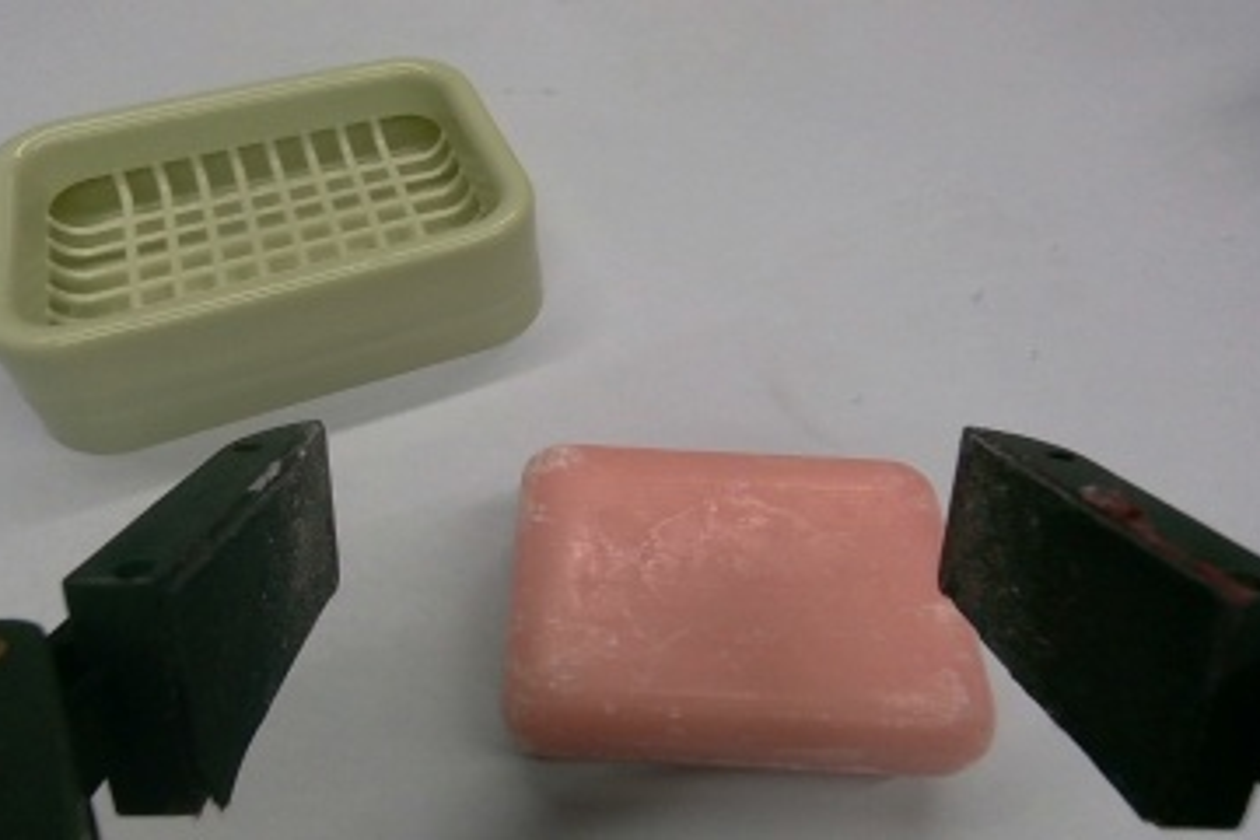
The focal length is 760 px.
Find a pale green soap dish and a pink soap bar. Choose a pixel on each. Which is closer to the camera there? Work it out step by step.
Pale green soap dish: pixel (257, 246), depth ≈ 18.7 cm
Pink soap bar: pixel (740, 635), depth ≈ 11.9 cm
Comparison: 11.9 < 18.7
Answer: pink soap bar
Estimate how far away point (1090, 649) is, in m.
0.071
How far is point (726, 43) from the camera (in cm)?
28.5
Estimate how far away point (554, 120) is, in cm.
25.2
